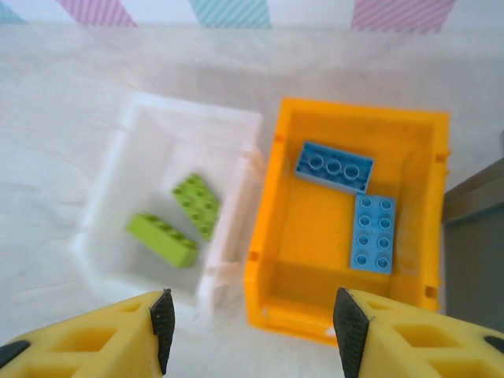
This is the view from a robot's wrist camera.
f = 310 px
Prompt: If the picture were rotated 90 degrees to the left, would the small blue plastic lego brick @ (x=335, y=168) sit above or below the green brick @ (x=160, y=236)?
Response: above

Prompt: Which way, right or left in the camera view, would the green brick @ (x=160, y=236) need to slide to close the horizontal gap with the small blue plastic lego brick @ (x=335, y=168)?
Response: right

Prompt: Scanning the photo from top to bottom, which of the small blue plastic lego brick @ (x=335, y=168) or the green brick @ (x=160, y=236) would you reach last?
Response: the green brick

